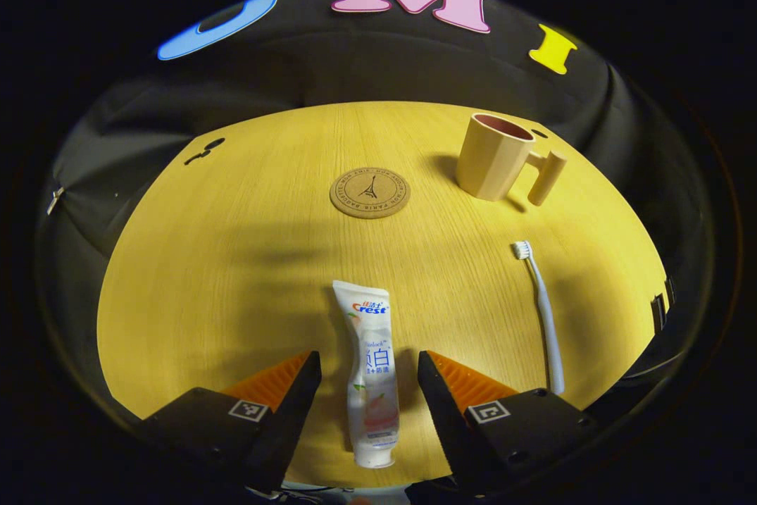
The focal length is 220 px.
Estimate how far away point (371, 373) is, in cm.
12.3
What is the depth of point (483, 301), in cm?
17.7
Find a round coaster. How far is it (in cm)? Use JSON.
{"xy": [370, 192], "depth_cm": 24.6}
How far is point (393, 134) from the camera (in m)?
0.339
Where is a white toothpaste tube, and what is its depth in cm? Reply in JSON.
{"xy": [374, 421], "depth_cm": 10.3}
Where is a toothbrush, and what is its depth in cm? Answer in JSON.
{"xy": [521, 246], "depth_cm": 19.9}
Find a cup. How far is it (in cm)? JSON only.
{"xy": [496, 151], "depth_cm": 18.0}
